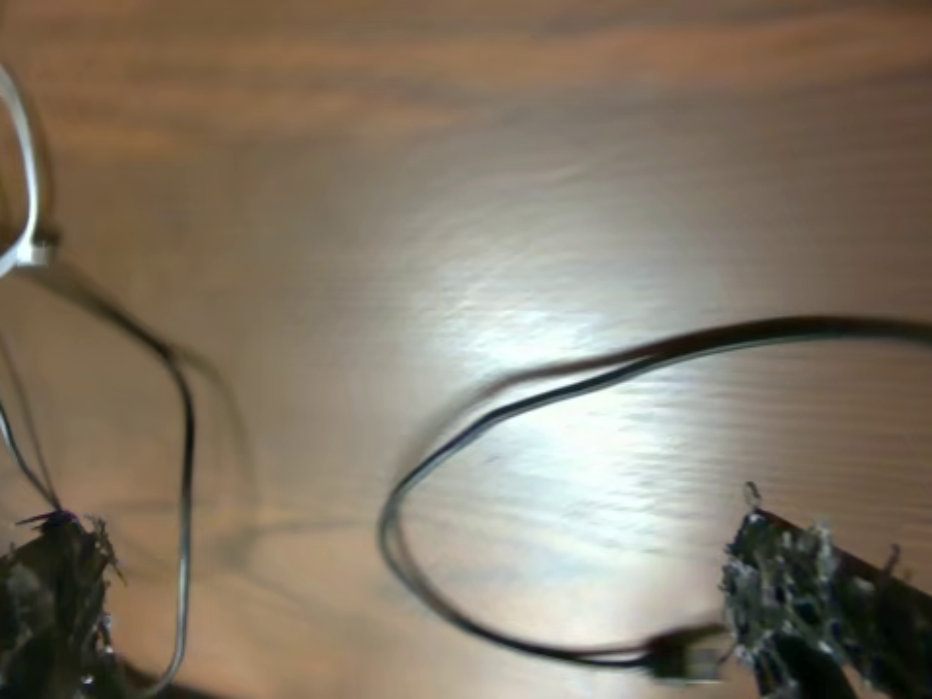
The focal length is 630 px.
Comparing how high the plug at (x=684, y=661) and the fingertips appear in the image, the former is lower.
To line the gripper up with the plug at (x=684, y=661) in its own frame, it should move 12 centimetres right and 16 centimetres down.
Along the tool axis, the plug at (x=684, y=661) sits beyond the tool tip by 12 centimetres.
